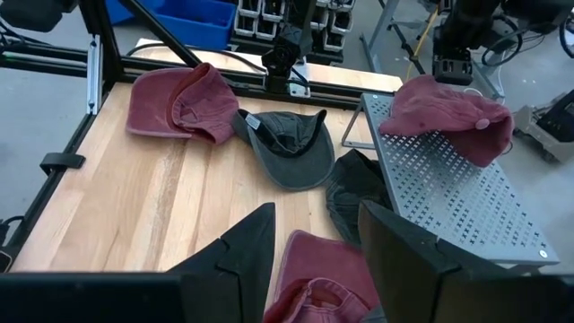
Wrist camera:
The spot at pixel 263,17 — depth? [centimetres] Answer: 212.0 centimetres.
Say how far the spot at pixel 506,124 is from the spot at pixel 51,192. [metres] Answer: 0.697 metres.
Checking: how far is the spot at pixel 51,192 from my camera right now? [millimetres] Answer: 458 millimetres.
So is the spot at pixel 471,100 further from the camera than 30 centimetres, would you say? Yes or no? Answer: Yes.
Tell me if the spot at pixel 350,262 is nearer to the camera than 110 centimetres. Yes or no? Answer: Yes.
